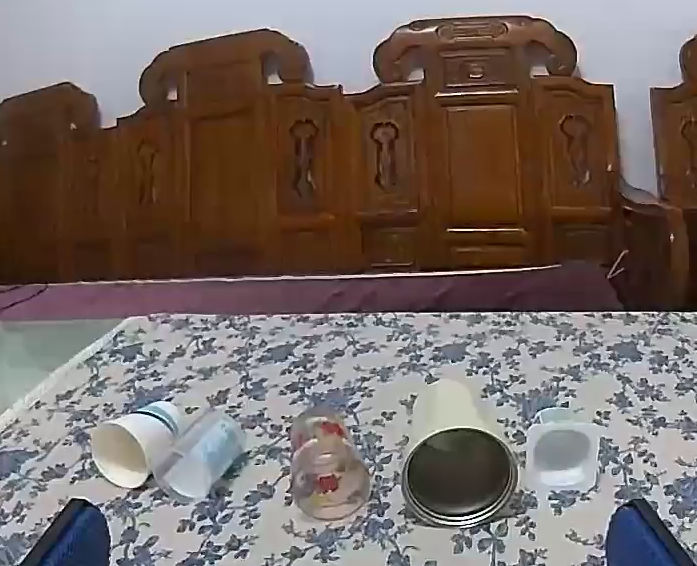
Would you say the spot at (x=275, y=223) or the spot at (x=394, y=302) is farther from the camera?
spot at (x=275, y=223)
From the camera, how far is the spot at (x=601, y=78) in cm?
146
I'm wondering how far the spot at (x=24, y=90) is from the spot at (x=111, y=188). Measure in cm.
54
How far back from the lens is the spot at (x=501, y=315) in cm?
89
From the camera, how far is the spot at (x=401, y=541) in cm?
45
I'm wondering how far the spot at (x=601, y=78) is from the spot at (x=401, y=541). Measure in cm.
140
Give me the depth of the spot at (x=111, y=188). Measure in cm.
179
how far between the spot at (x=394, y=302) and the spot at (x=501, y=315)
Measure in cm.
45
